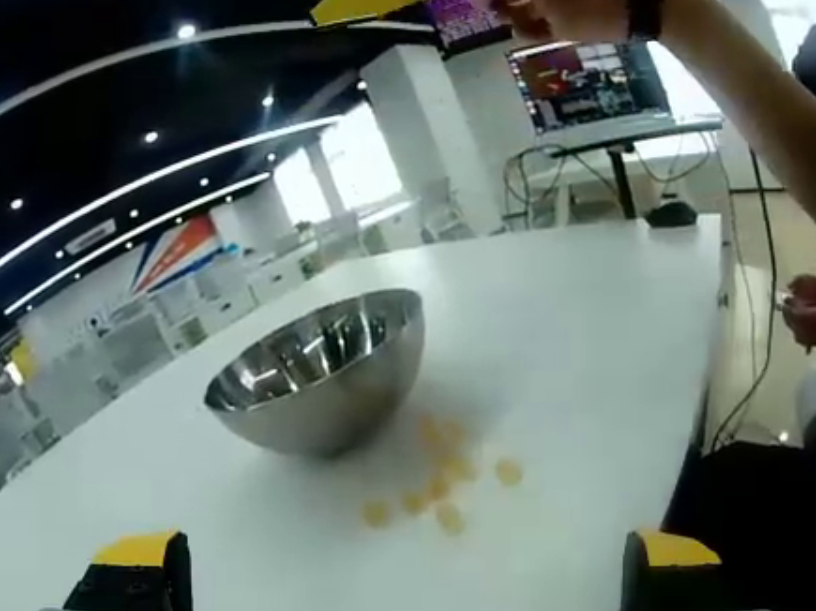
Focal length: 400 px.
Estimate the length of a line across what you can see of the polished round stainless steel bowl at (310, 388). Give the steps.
Physical size ≈ 15.6 cm
Edge pixels: (231, 429), (423, 334)
Apparent size = √((423 − 231)² + (429 − 334)²) = 214 px
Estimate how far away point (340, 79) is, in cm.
407.2
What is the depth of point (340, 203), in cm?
530.8
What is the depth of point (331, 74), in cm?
383.1
